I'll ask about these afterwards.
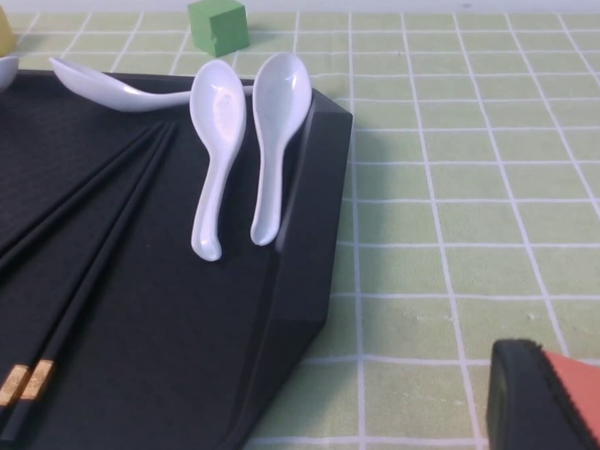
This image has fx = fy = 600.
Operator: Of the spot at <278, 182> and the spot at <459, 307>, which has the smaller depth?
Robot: The spot at <459, 307>.
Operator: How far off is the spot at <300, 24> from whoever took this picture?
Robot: About 605 mm.
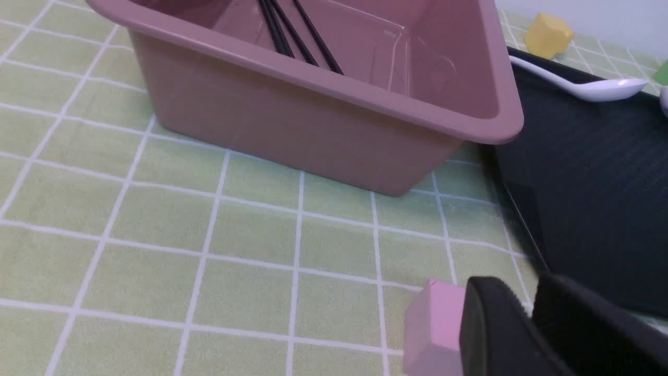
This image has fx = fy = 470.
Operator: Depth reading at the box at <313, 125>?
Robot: About 265 mm.
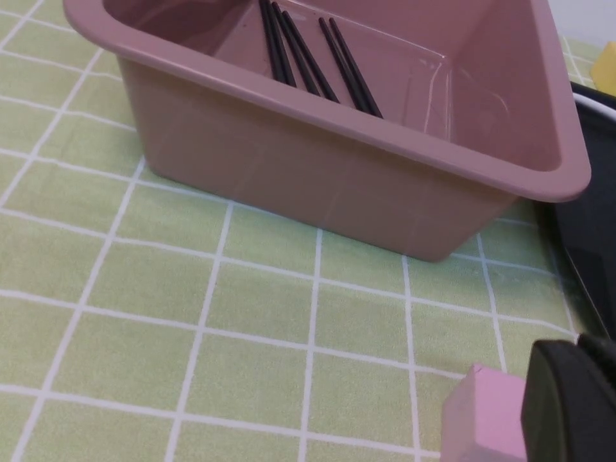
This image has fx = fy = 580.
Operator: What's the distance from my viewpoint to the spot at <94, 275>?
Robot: About 262 mm.
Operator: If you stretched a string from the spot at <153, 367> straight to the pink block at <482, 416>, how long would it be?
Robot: About 133 mm.
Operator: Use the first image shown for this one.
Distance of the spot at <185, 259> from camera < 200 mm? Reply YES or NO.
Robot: NO.
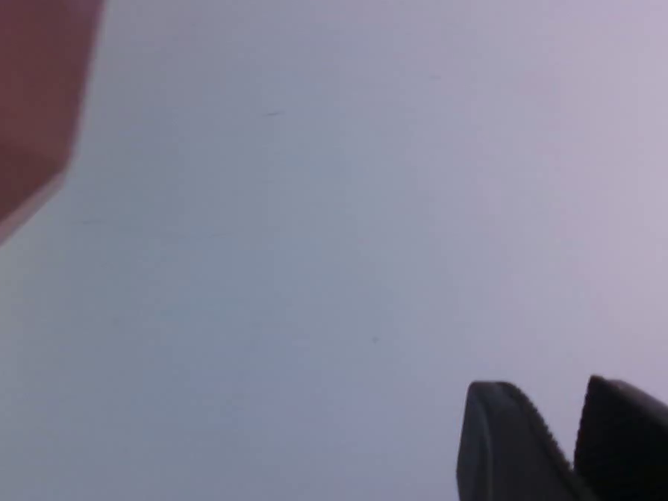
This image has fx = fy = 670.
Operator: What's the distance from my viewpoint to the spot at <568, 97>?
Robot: About 620 mm.
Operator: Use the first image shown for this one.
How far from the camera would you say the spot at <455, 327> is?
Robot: About 314 mm.
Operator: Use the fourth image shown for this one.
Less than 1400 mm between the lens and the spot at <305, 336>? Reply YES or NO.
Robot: YES.
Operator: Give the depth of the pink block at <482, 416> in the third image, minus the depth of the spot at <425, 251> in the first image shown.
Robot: -133 mm.
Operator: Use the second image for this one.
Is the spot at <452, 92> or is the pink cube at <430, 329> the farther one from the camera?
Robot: The spot at <452, 92>.
